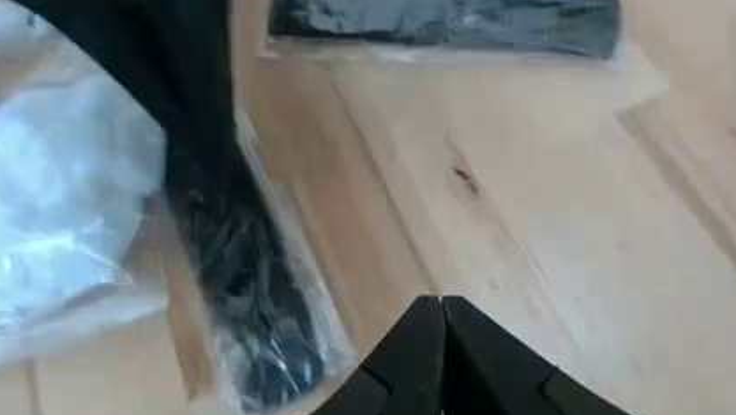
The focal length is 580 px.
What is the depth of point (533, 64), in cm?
19.4
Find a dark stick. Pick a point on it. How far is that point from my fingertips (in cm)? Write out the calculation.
Where the fingertips would meet: pixel (442, 320), depth ≈ 10.9 cm
Dark stick: pixel (440, 16), depth ≈ 20.6 cm
Ahead = object depth − fingertip depth = 20.6 − 10.9 = 9.7 cm
Right of the fingertips ≈ 0.9 cm
Down from the fingertips ≈ -9.2 cm
Straight-line distance = √(ahead² + right² + down²) = √(9.7² + 0.9² + (-9.2)²) = 13.4 cm
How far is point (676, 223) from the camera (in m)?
0.166
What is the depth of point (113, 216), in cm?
18.1
